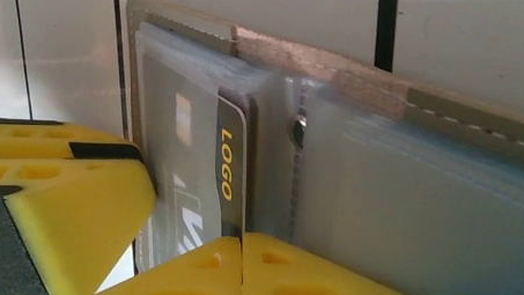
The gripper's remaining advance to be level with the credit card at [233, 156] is 1 cm.
